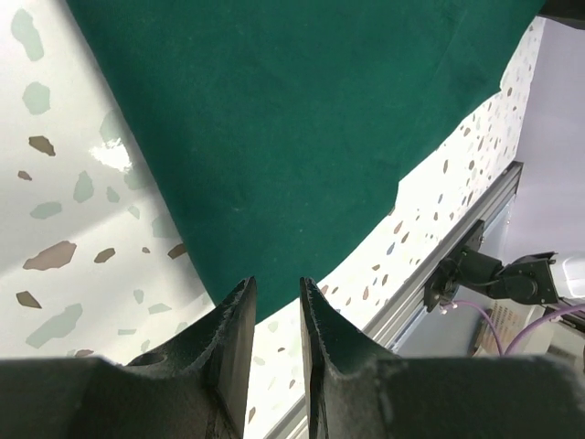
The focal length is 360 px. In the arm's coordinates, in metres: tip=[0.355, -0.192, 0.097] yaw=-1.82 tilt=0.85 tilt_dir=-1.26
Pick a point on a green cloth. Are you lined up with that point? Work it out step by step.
Green cloth: at (279, 116)
Going straight down, the gripper lands at: (195, 229)
Gap right in the picture ≈ 0.058 m
Gap up in the picture ≈ 0.054 m
Picture right, in the arm's axes = (cos(yaw), sin(yaw)) = (cos(-1.82), sin(-1.82)) = (-0.247, -0.969)
Picture up, in the arm's axes = (-sin(yaw), cos(yaw)) = (0.969, -0.247)
Move = gap right × picture right + gap up × picture up = 0.058 × (-0.247, -0.969) + 0.054 × (0.969, -0.247) = (0.038, -0.070) m
New position = tip + move = (0.355, -0.192) + (0.038, -0.070) = (0.393, -0.262) m
Distance to move = √(0.038² + (-0.070)²) = 0.080 m
Lined up (within 0.02 m)? 0.080 ≥ 0.02, so no
